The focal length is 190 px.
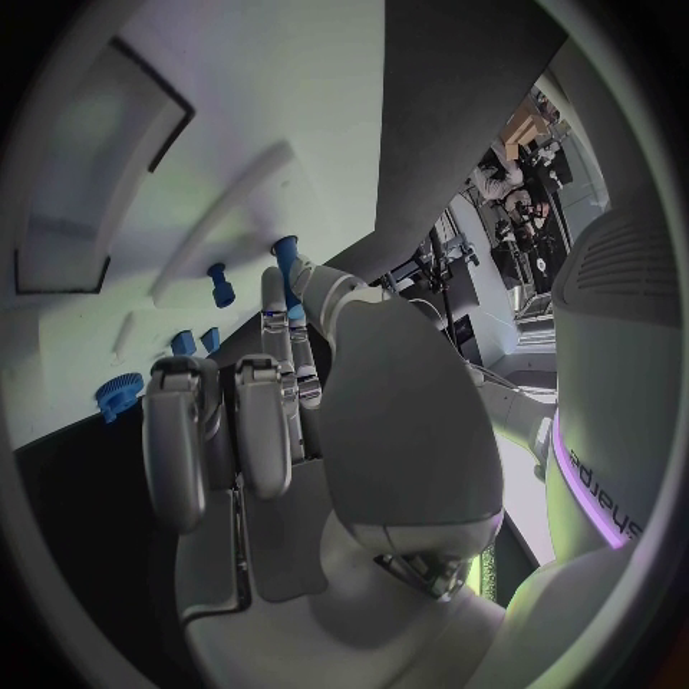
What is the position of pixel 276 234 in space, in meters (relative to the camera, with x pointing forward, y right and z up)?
(0.117, -0.041, 0.058)

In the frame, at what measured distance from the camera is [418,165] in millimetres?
143

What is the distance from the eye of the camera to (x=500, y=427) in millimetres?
347

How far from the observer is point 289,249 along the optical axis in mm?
127

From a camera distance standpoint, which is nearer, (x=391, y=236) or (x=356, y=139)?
(x=356, y=139)

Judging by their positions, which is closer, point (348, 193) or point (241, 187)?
point (241, 187)

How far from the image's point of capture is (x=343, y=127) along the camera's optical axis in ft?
0.236

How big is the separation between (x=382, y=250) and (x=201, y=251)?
1.037 ft

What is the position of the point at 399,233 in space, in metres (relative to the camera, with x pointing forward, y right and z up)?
(0.298, 0.104, 0.150)

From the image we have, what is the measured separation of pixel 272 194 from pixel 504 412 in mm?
528

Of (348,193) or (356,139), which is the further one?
(348,193)

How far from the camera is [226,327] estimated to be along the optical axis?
0.210 m

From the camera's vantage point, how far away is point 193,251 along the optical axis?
0.266 feet

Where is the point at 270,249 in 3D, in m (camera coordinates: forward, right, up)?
(0.128, -0.049, 0.055)

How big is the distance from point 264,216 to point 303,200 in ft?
0.079

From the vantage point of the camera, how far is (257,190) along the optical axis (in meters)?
0.074

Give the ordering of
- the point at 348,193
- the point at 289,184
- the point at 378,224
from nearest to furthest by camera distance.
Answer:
the point at 289,184 < the point at 348,193 < the point at 378,224

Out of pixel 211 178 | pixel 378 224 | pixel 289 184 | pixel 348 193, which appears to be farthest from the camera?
pixel 378 224

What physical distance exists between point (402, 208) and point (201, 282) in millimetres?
230

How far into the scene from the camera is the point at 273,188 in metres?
0.080

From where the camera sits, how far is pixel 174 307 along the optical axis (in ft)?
0.353

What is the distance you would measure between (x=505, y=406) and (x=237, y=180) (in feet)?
1.784
